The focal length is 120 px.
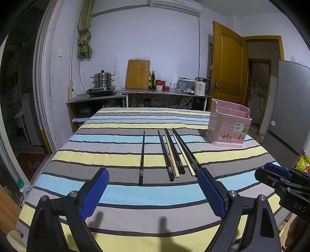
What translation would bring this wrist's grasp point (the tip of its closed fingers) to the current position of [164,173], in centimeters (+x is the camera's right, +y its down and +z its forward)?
(2.2, 4.8, 12.1)

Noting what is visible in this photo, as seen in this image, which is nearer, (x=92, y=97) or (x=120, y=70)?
(x=92, y=97)

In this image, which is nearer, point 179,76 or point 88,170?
point 88,170

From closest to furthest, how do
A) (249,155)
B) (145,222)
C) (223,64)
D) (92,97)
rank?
1. (145,222)
2. (249,155)
3. (92,97)
4. (223,64)

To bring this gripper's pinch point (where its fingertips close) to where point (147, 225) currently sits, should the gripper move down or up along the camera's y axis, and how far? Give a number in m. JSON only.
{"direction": "down", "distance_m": 0.104}

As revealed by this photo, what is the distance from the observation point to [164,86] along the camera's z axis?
63.47 inches

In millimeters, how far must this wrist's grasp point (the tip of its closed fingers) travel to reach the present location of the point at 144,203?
100

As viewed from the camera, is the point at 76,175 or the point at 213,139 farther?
the point at 213,139

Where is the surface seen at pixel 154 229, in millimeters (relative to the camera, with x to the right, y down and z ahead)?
(2, 142, 139)

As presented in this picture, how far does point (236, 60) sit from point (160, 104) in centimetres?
148.1

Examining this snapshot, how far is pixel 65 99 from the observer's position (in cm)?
104.3

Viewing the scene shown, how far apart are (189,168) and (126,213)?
172 mm

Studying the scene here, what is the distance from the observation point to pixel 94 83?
4.027 ft

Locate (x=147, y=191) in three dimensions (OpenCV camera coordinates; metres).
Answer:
(-0.012, 0.105, 0.207)

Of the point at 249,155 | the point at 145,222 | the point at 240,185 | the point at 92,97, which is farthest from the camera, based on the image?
the point at 92,97

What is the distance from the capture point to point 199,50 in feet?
4.837

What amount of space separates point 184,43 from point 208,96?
3.083ft

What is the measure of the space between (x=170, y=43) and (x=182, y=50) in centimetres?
21.6

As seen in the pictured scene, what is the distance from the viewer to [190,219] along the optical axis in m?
0.153

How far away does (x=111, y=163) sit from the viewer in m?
0.269

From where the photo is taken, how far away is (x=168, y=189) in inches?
8.32

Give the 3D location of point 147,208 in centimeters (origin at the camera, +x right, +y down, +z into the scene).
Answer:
(-1.1, 12.3, 17.3)

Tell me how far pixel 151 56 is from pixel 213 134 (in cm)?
160.2

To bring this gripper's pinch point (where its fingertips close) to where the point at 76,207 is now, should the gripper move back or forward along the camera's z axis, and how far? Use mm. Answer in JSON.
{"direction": "back", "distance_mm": 78}

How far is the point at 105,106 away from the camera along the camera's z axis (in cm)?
130.6

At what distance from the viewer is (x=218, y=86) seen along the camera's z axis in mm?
1440

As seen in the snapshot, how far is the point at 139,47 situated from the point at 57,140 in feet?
5.323
